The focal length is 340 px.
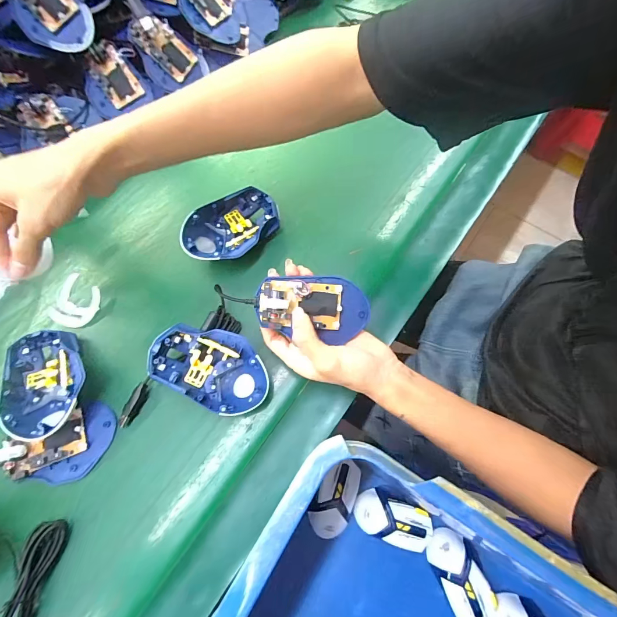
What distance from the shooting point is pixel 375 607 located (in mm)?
514

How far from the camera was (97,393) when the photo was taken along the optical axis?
1.205 ft

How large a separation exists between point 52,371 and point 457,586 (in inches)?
23.86

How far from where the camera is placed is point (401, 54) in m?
0.244

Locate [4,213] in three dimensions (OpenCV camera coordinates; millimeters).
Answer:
(-259, -81, 290)

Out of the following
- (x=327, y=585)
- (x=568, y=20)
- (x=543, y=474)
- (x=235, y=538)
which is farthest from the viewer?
(x=327, y=585)

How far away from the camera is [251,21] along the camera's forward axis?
1.734 feet

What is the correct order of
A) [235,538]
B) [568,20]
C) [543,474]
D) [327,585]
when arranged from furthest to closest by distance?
[327,585]
[235,538]
[543,474]
[568,20]

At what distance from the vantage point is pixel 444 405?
1.057ft

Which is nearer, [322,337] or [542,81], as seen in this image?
[542,81]

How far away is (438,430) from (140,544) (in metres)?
0.302

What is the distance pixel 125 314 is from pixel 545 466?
46.2cm

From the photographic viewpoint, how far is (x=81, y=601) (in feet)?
1.009

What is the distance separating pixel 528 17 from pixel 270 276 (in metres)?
0.259

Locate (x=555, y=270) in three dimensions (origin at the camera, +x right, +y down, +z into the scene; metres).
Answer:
(0.319, -0.049, 0.439)

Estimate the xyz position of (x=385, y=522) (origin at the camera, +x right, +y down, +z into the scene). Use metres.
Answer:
(0.117, 0.327, 0.518)

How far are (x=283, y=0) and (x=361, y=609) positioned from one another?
3.142ft

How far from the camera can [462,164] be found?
45.2cm

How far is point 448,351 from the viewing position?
485 millimetres

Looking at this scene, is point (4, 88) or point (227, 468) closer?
point (227, 468)

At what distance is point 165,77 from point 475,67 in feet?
1.413

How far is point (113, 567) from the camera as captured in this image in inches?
12.53

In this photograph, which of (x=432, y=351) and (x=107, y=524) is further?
(x=432, y=351)
